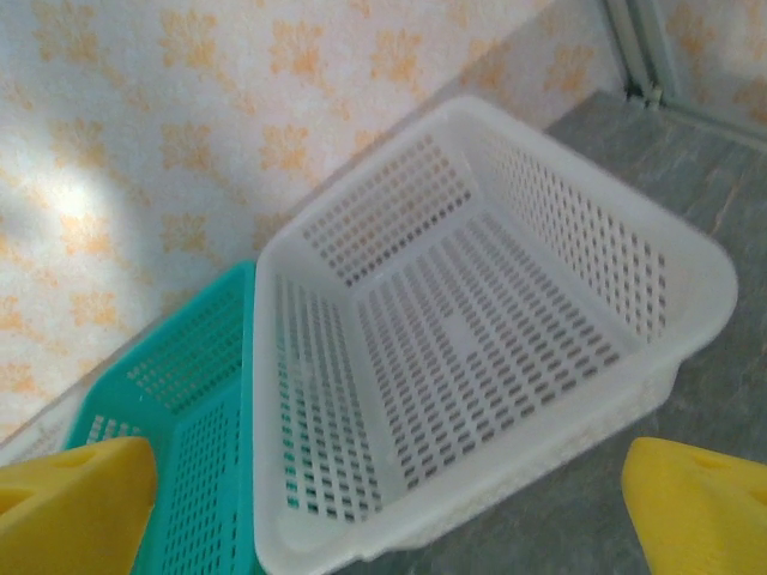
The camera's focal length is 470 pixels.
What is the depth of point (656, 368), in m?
0.18
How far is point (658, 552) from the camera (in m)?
0.08
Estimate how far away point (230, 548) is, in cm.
39.3
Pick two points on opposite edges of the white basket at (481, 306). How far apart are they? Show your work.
True span ≈ 26.3 cm
Edges: (254, 435), (643, 199)
Apparent span = √((643 − 254)² + (435 − 199)²) = 455 px
